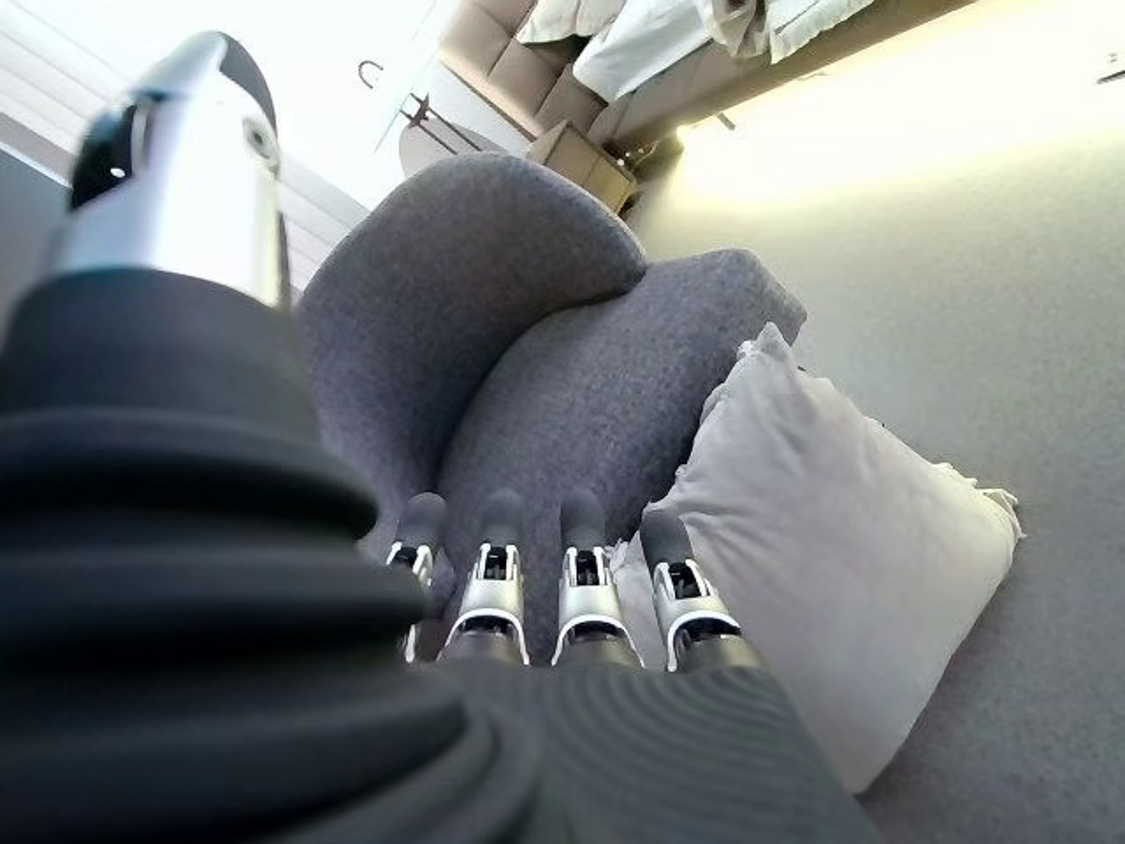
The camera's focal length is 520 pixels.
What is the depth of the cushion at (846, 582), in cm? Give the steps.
Real size: about 34.4 cm
Edges: (682, 466), (950, 656)
Size in pixels = sqrt((950 - 682)^2 + (656 - 466)^2) = 329 px
Distance from the camera = focal length * real size / size in pixels = 520 * 34.4 / 329 = 54.4 cm
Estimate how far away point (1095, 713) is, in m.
0.442
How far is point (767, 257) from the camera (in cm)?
103.4
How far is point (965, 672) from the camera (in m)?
0.534
